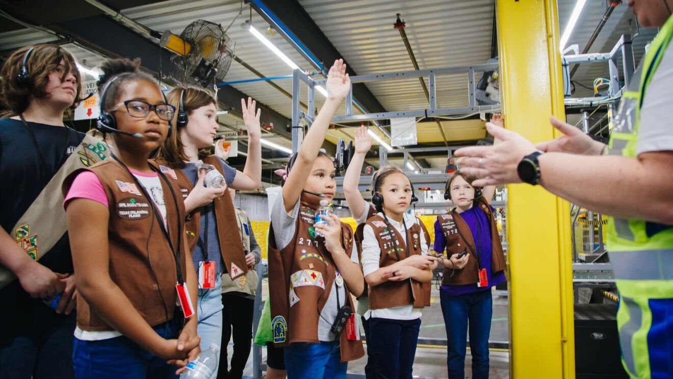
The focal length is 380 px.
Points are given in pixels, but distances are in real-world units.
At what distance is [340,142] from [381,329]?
1.81m

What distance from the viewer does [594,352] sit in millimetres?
2971

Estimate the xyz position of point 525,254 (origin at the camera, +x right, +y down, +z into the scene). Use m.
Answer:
(1.33, 0.46, 2.69)

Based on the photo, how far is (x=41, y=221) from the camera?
1489 millimetres

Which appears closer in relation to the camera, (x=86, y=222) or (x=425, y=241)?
(x=86, y=222)

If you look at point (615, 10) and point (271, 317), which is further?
point (615, 10)

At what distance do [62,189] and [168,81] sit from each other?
8.32 meters

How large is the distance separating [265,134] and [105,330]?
1270 centimetres

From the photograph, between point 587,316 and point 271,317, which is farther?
point 587,316

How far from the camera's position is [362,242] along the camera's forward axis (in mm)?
2531

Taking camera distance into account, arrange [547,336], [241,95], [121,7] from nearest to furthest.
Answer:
[547,336], [121,7], [241,95]

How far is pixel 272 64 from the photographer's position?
8.73m

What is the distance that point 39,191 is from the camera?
1517 millimetres

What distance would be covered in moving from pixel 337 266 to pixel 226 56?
3332 mm

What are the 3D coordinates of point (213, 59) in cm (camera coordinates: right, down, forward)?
(-136, -143, 424)

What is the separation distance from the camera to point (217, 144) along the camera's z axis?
2.91 m

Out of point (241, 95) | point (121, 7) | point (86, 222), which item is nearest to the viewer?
point (86, 222)

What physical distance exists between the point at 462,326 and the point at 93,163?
9.36ft

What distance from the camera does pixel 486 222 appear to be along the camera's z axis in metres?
3.51

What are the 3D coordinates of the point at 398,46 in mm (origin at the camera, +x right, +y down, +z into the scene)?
(1336, -3053, 8203)

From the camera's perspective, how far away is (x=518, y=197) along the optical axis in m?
2.72

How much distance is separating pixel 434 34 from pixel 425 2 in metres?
1.18

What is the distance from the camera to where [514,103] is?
9.11 feet
